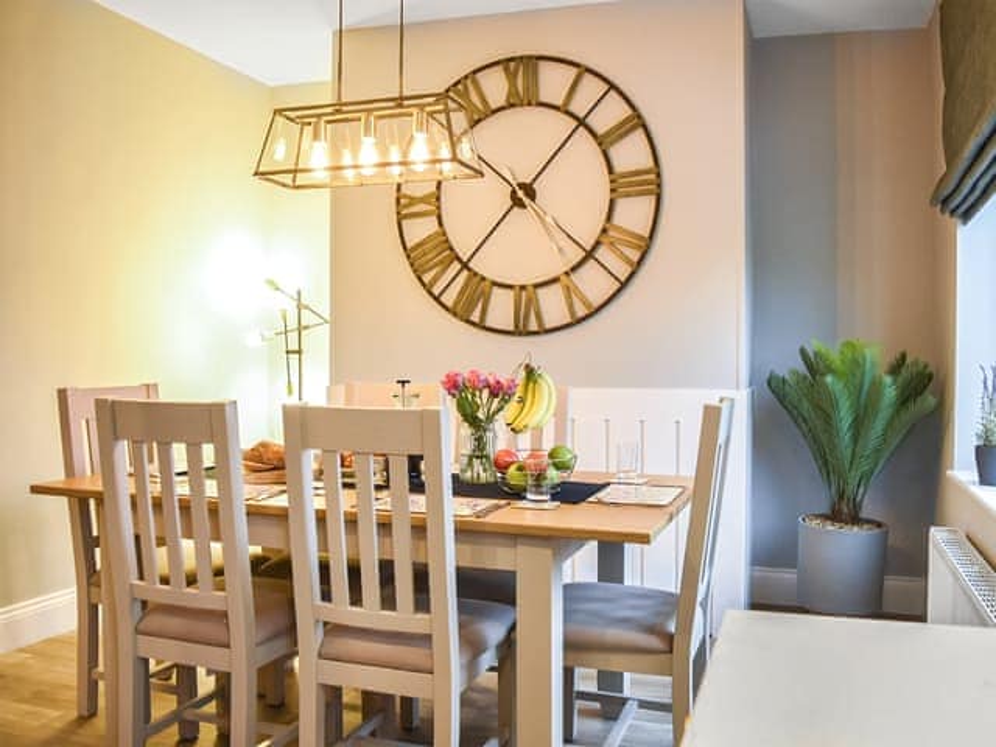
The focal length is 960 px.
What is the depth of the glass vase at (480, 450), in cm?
286.9
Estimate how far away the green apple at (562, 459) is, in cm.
269.5
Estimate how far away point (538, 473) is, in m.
2.53
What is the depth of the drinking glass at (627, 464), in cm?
268.2
